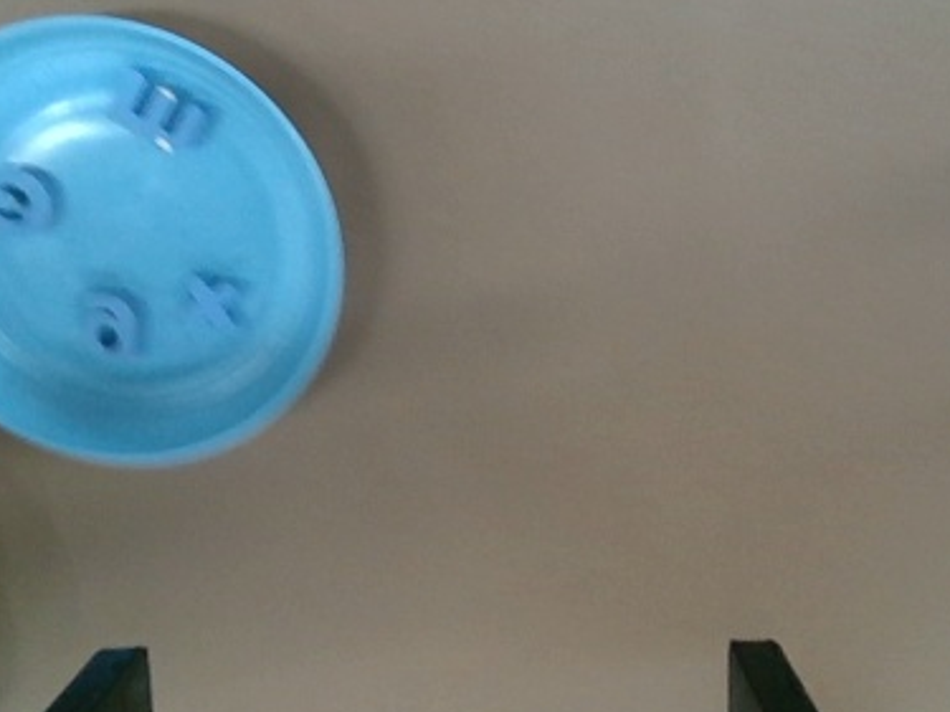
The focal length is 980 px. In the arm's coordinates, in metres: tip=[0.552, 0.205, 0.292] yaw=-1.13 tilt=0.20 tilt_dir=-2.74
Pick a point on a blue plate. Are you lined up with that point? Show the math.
Blue plate: pixel (107, 231)
Going straight down, the gripper lands at: (479, 231)
Error right in the image ≈ -0.166 m
Error up in the image ≈ 0.003 m
Image right, in the arm's axes = (cos(yaw), sin(yaw)) = (cos(-1.13), sin(-1.13)) = (0.427, -0.904)
Image up, in the arm's axes = (-sin(yaw), cos(yaw)) = (0.904, 0.427)
Move = error right × image right + error up × image up = -0.166 × (0.427, -0.904) + 0.003 × (0.904, 0.427) = (-0.068, 0.151) m
New position = tip + move = (0.552, 0.205) + (-0.068, 0.151) = (0.484, 0.356) m
Length of the move = √((-0.068)² + 0.151²) = 0.166 m
Lined up (within 0.02 m)? 0.166 ≥ 0.02, so no
